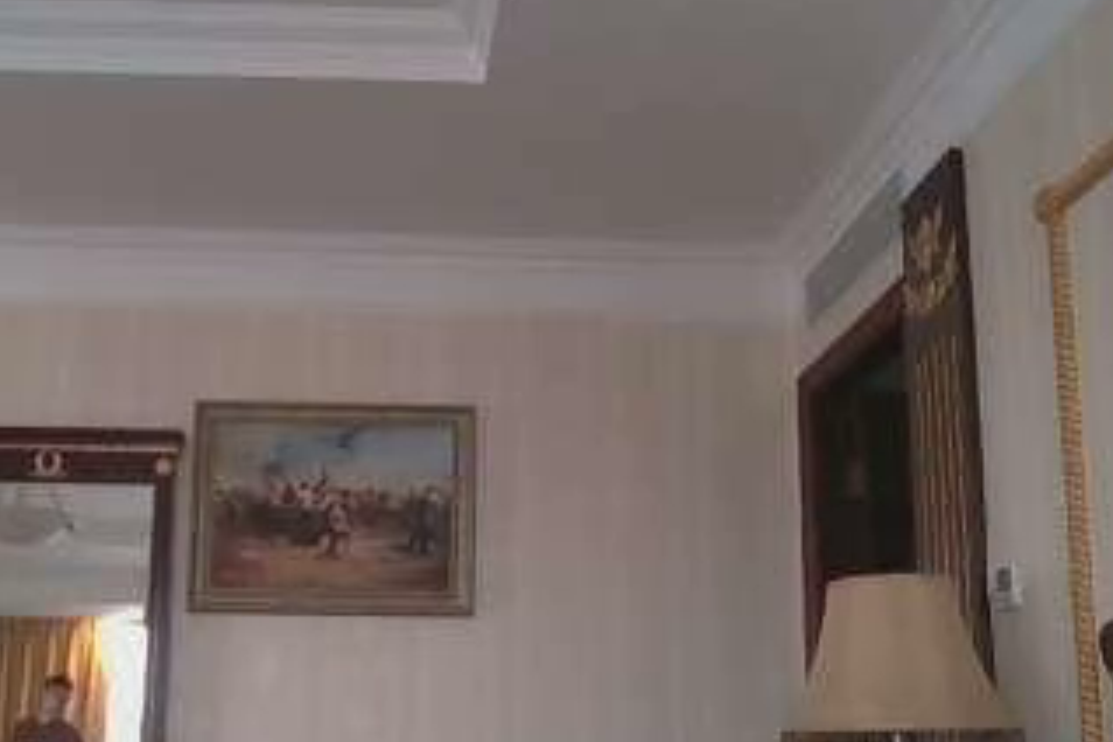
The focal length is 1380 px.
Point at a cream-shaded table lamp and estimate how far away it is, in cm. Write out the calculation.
Position in the image: (901, 677)
Edge pixels: (812, 664), (1016, 726)
Span in the image = sqrt((1016 - 812)**2 + (726 - 664)**2) = 213 px
Physical span ~ 36.6 cm
Depth = focal length * physical span / span in the image = 1380 * 36.6 / 213 = 237.1 cm
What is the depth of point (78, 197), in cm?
373.2
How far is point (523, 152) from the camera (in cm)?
344.2
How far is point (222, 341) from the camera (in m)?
3.97
